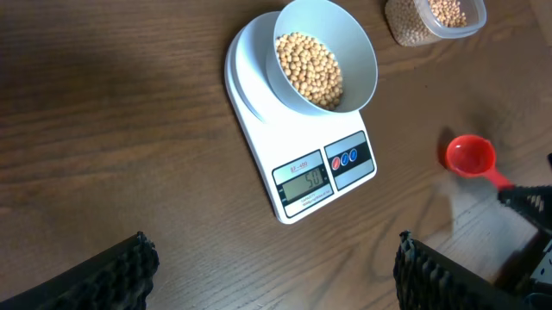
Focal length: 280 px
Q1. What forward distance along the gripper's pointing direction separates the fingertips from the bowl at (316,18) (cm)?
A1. around 26.1 cm

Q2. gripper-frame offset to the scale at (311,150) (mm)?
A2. 38 mm right, 62 mm down and 216 mm forward

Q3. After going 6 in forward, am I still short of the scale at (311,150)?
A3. yes

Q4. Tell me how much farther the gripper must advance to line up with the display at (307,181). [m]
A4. around 0.196 m

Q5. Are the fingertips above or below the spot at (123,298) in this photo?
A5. above

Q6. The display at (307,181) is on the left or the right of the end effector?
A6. right

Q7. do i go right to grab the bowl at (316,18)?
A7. yes

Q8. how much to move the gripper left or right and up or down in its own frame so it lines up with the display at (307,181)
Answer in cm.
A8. 3.3 cm right and 9.1 cm down

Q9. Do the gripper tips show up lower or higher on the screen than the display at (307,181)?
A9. lower

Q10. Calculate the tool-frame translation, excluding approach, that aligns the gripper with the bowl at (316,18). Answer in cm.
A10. 4.1 cm right and 7.2 cm up

